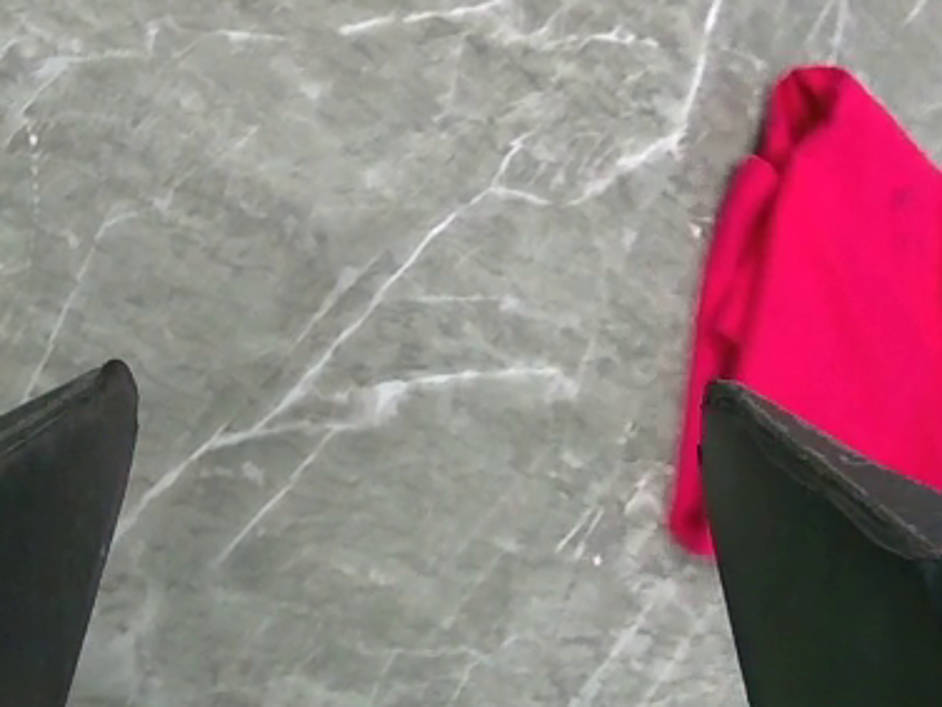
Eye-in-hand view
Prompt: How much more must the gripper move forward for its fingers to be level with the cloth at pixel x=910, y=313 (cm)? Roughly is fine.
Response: 24

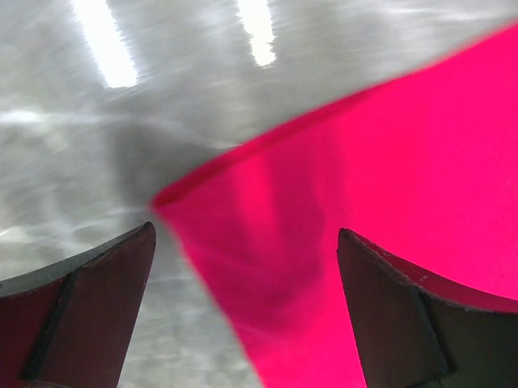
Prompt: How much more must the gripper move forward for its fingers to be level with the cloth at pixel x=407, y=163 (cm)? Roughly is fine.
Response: 4

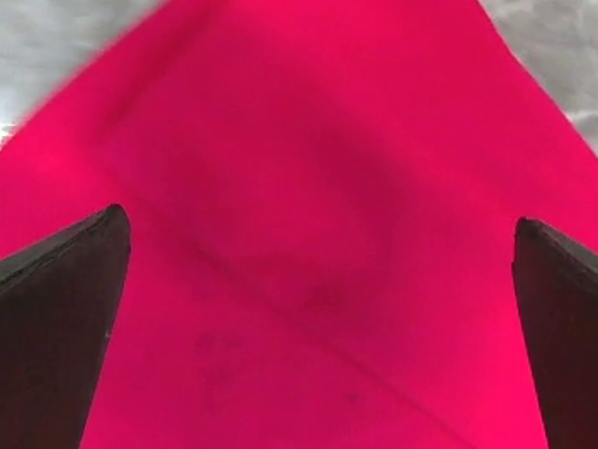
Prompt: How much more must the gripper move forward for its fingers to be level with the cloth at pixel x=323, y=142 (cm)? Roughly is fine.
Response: 6

